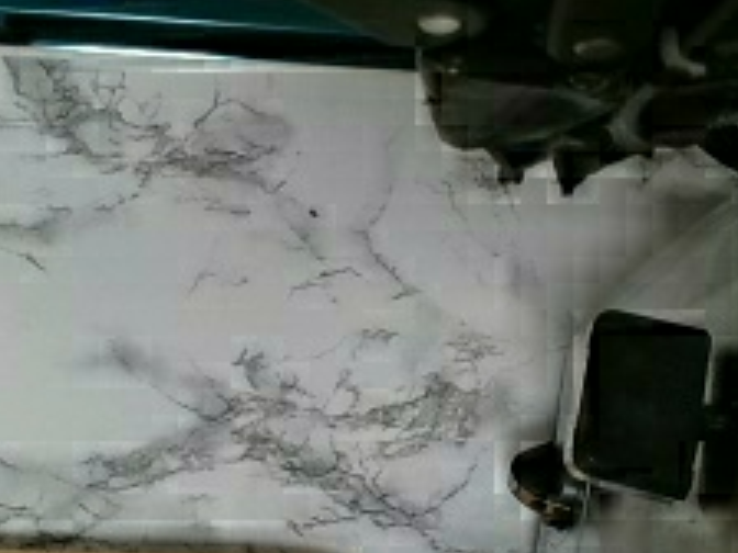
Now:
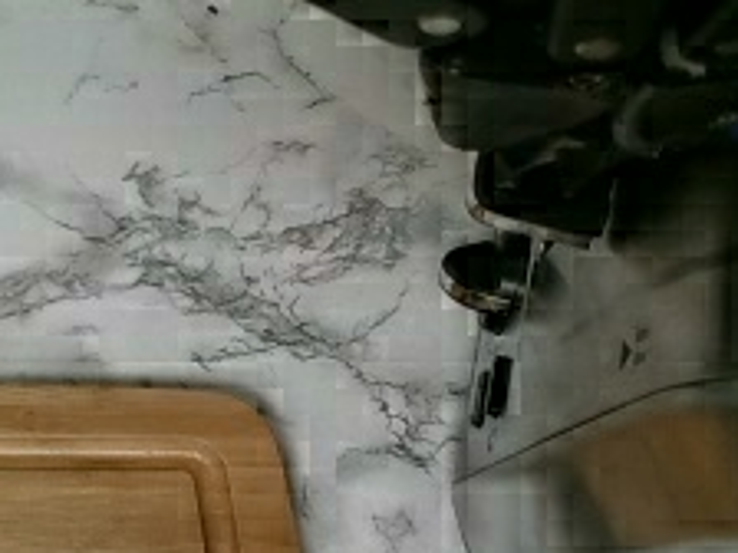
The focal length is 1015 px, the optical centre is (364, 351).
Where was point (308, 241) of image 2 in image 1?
[390, 420]
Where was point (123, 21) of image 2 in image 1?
[237, 224]
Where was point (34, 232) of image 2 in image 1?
[158, 411]
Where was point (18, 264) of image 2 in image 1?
[143, 440]
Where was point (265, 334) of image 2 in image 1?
[351, 504]
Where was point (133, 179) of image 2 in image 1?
[241, 364]
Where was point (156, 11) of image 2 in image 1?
[265, 215]
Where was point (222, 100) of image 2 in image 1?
[319, 293]
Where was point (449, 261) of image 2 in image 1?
[516, 467]
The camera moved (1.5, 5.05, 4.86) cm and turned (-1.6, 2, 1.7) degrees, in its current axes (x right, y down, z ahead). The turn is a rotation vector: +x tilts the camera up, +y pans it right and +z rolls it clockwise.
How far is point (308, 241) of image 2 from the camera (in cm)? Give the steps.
Same point in image 1: (390, 420)
Lens distortion: small
Without the rotation = (390, 420) rotated by (1.6, -2, -1.7) degrees = (356, 391)
Disparity in y = 391 - 241 = 150 px
Pixels from centre = 391 - 351 = 40 px
Depth = (focal length * move down - pixels from centre * move ahead) / disparity = (1015 * 5.05 - 40 * 4.86) / 150 = (5125.75 - 194.4) / 150 = 4931.35 / 150 = 32.9 cm
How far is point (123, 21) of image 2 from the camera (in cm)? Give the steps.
Same point in image 1: (237, 224)
Lens distortion: small
Without the rotation = (237, 224) rotated by (1.6, -2, -1.7) degrees = (196, 199)
Disparity in y = 199 - 21 = 178 px
Pixels from centre = 199 - 351 = -152 px
Depth = (focal length * move down - pixels from centre * move ahead) / disparity = (1015 * 5.05 - (-152) * 4.86) / 178 = (5125.75 - (-738.72)) / 178 = 5864.47 / 178 = 32.9 cm
